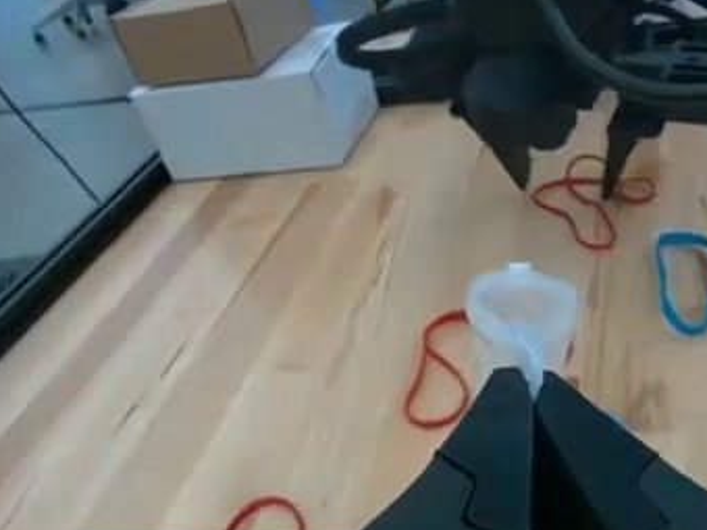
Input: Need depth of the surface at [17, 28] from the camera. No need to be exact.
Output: Approximately 4714 millimeters
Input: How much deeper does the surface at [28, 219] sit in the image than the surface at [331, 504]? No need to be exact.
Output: Approximately 2410 millimeters
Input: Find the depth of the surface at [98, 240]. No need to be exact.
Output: Approximately 540 millimeters
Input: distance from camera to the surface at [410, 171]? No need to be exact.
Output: Approximately 504 millimeters
